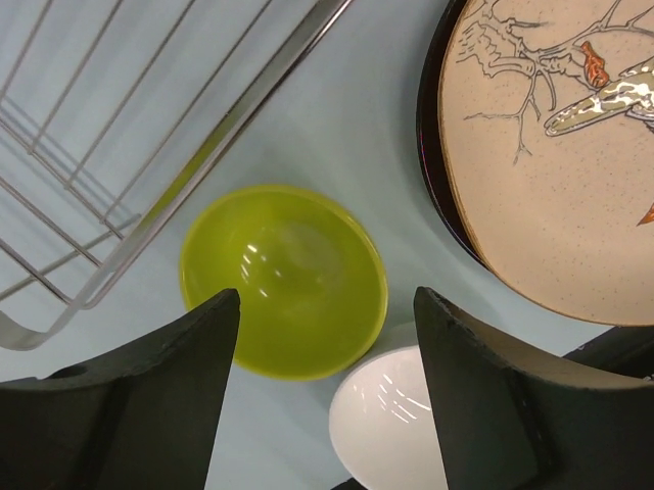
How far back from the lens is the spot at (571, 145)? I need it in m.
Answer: 0.191 meters
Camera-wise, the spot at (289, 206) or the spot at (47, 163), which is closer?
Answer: The spot at (289, 206)
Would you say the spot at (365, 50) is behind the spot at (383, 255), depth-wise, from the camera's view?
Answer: No
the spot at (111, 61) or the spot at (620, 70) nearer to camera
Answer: The spot at (620, 70)
